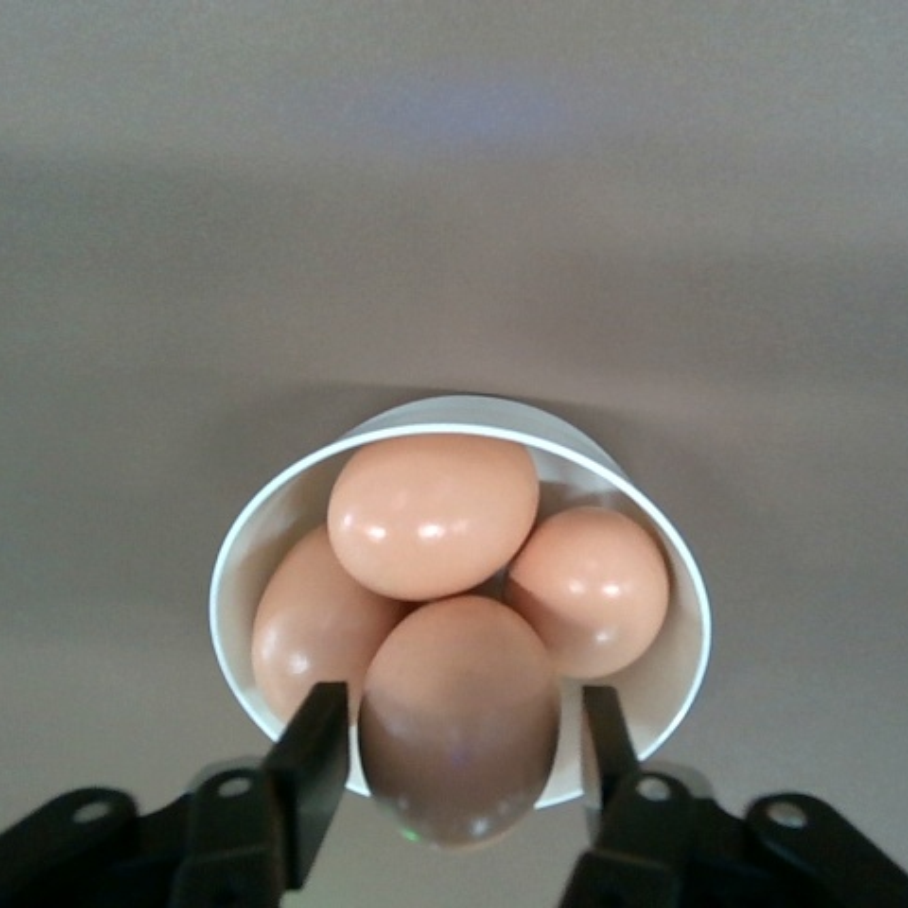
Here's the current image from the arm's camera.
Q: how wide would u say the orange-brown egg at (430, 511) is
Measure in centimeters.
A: about 4.7 centimeters
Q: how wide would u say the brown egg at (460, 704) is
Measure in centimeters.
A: about 4.0 centimeters
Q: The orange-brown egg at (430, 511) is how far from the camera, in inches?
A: about 6.2 inches
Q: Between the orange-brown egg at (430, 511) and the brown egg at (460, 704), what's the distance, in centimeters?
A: about 4.0 centimeters
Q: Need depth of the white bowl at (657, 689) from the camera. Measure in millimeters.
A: about 189 millimeters
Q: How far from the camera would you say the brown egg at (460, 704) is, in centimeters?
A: about 14.1 centimeters
